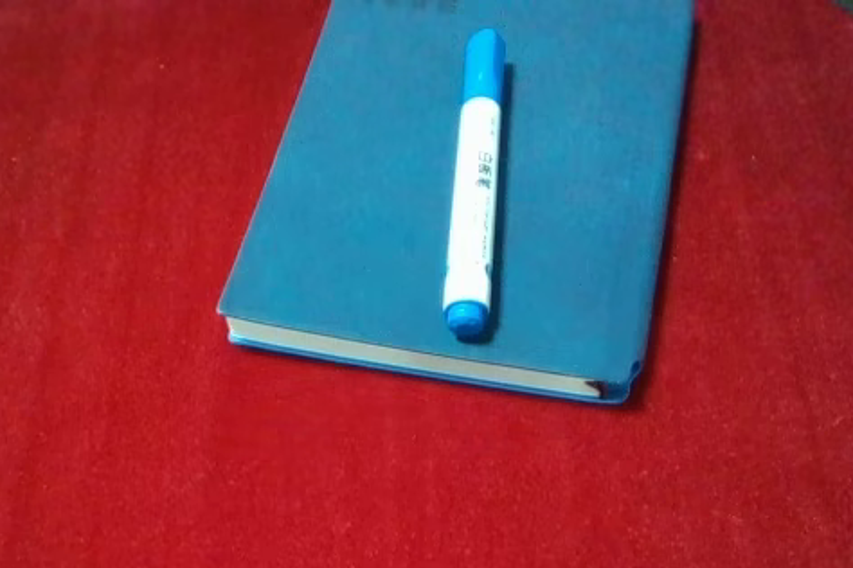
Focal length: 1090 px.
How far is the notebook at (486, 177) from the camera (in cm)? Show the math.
Physical size ≈ 15.5 cm
Edge pixels: (279, 146), (667, 205)
Size in the image = √((667 − 279)² + (205 − 146)²) = 392 px
Depth = focal length × physical size ÷ size in the image = 1090 × 15.5 ÷ 392 = 43.1 cm
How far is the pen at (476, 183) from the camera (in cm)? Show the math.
Physical size ≈ 1.6 cm
Edge pixels: (453, 182), (496, 185)
Size in the image = √((496 − 453)² + (185 − 182)²) = 43 px
Depth = focal length × physical size ÷ size in the image = 1090 × 1.6 ÷ 43 = 40.6 cm
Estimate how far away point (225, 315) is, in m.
0.407
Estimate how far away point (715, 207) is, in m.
0.434
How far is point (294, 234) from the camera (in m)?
0.424
